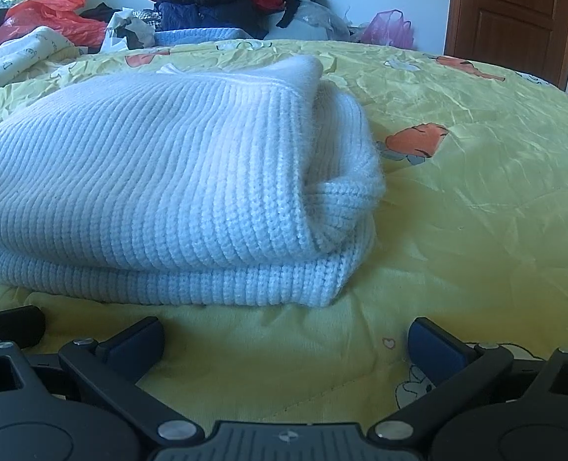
distance between the bedspread near (514, 202) and pixel (544, 132) - 21 centimeters
the bedspread near (514, 202) range from camera - 21 centimeters
pixel (544, 132) depth from viewpoint - 33 centimeters
viewer distance to pixel (535, 151) - 29 centimeters
pixel (160, 236) depth - 12 centimeters
nearest to cam (pixel (369, 192)|pixel (446, 225)) - pixel (369, 192)
pixel (102, 94) camera range - 18 centimeters
